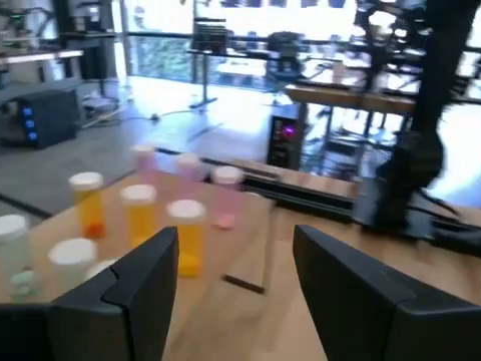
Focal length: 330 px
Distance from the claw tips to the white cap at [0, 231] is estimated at 18.7 cm.
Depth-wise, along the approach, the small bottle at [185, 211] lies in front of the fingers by 13.1 cm.
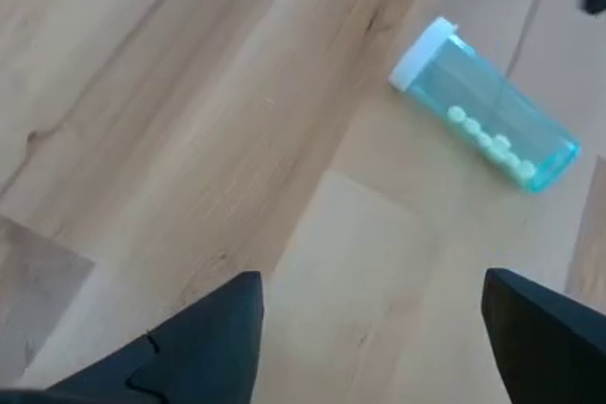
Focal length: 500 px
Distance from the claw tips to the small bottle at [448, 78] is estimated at 10.0 cm.
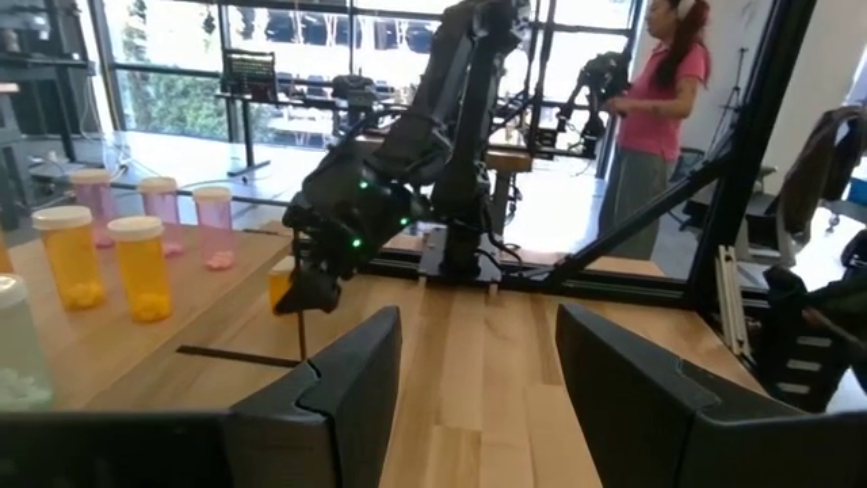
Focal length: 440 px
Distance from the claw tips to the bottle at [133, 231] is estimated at 22.6 cm.
